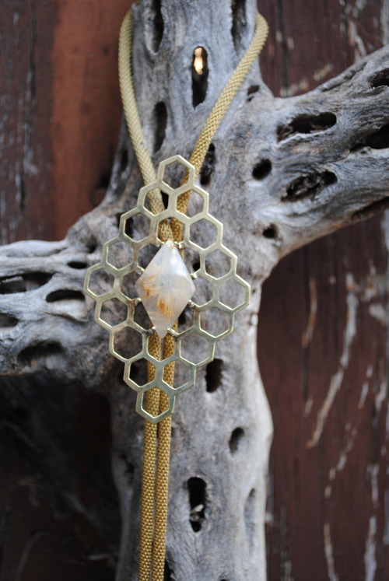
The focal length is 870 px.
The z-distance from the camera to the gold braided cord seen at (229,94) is 28.7 centimetres.
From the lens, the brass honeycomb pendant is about 28.9 centimetres away.
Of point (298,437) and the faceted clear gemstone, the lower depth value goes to the faceted clear gemstone.
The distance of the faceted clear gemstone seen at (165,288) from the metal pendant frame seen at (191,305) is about 1.2 centimetres.
